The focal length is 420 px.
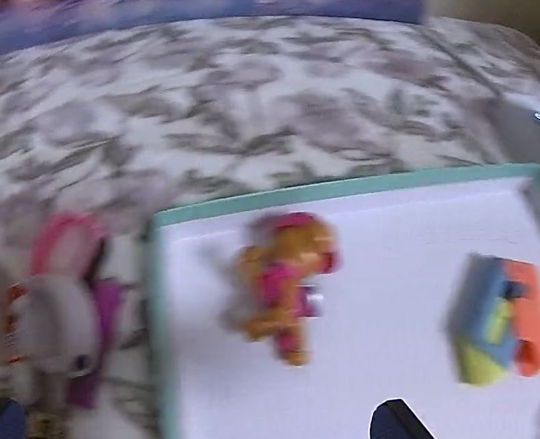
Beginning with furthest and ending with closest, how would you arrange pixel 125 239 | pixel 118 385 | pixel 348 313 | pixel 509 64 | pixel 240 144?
pixel 509 64, pixel 240 144, pixel 125 239, pixel 348 313, pixel 118 385

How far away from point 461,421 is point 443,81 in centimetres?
30.2

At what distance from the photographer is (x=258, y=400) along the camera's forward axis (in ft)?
0.684

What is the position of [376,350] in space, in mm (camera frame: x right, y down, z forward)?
(63, 72, 226)

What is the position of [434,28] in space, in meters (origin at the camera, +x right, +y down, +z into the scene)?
(0.202, -0.229, 0.434)

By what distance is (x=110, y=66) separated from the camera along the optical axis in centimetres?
37.8

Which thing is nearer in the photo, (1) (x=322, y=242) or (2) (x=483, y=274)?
(1) (x=322, y=242)

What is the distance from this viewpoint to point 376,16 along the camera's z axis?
0.429 m

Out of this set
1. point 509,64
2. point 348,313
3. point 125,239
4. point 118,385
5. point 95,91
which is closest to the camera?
point 118,385

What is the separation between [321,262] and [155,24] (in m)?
0.350

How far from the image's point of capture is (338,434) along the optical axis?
19.9 centimetres

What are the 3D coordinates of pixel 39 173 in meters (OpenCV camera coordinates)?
(-0.183, -0.042, 0.299)

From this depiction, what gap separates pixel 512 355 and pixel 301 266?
139 mm

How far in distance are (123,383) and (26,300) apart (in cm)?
7.5

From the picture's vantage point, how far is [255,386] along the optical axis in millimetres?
213

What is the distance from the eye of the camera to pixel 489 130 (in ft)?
1.101

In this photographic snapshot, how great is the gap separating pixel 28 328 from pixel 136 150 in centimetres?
16.1

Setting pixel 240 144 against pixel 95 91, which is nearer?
pixel 240 144

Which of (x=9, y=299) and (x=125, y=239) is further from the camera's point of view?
(x=125, y=239)

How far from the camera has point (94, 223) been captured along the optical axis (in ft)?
0.841

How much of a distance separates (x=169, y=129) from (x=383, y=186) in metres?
0.171

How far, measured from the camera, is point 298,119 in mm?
330

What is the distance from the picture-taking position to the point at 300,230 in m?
0.225
